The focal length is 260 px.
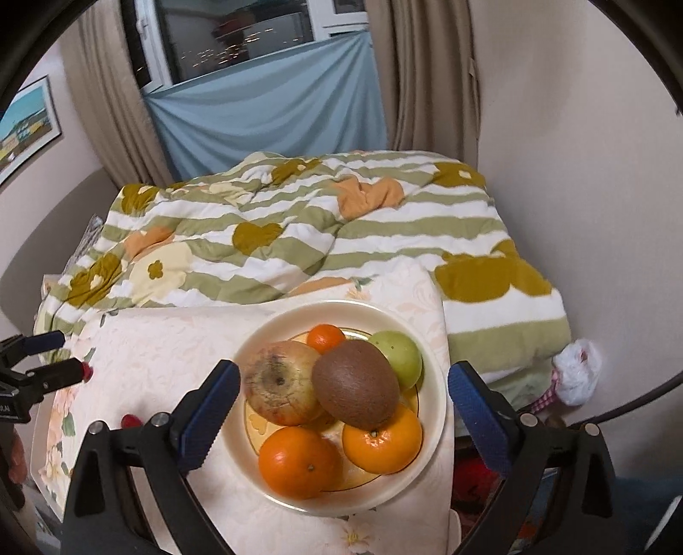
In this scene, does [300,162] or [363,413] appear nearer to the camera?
[363,413]

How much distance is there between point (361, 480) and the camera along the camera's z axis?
0.172 meters

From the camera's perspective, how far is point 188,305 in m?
0.578

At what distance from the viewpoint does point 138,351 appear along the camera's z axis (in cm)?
29.6

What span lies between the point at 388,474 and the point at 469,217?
0.669 meters

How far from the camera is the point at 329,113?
3.750ft

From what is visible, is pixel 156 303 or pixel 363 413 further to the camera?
pixel 156 303

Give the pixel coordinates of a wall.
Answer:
(576, 171)

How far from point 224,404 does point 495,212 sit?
0.791 m

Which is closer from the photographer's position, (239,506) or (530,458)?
(530,458)

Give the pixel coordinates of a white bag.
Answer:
[576,377]

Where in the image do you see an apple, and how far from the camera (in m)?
[279, 388], 0.179 m

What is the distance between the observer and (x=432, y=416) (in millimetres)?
181

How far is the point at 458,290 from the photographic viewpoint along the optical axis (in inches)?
16.71

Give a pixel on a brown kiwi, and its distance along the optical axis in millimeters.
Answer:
[354, 390], 152 millimeters

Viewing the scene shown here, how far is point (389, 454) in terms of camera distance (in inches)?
5.90

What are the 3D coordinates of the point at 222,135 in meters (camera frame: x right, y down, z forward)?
(-0.690, -0.898, 1.201)

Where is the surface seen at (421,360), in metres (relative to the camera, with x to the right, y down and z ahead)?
(0.064, 0.055, 0.200)

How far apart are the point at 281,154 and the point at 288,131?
14.4 centimetres

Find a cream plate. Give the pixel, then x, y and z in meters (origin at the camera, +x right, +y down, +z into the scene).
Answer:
(273, 334), at (-0.070, 0.043, 0.261)

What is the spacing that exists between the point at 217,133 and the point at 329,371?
1.571 meters

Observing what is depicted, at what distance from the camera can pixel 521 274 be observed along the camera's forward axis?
1.252 feet

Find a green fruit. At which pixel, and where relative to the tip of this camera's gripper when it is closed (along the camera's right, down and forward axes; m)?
[400, 357], offset (0.043, 0.013, 0.063)
